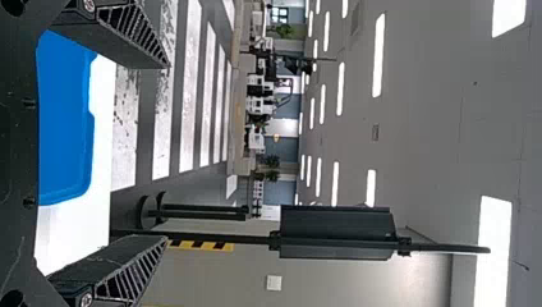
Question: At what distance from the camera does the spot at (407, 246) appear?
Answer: 157.0 cm

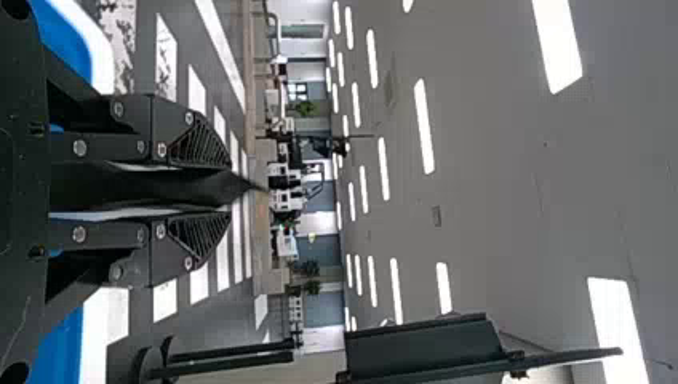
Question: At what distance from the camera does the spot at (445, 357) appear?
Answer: 151.0 cm

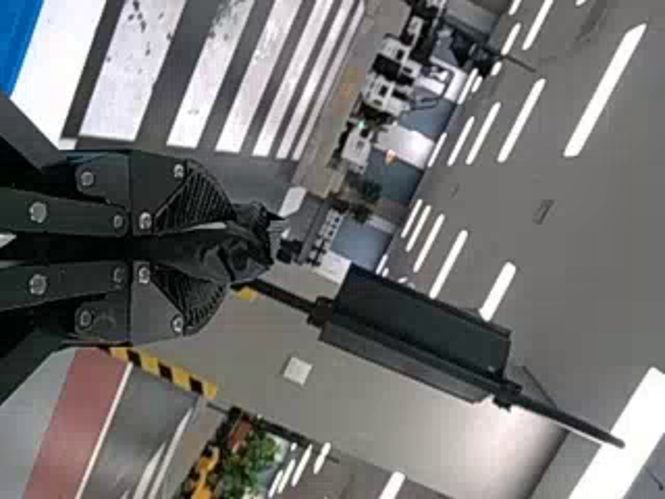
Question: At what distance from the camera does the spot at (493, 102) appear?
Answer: 821.7 cm

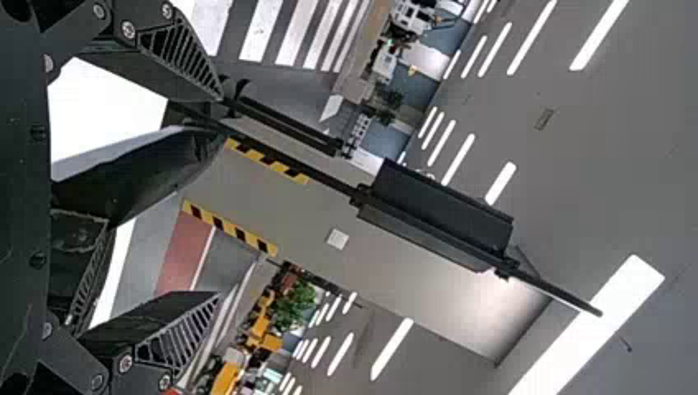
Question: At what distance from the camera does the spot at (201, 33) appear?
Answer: 185.0 cm

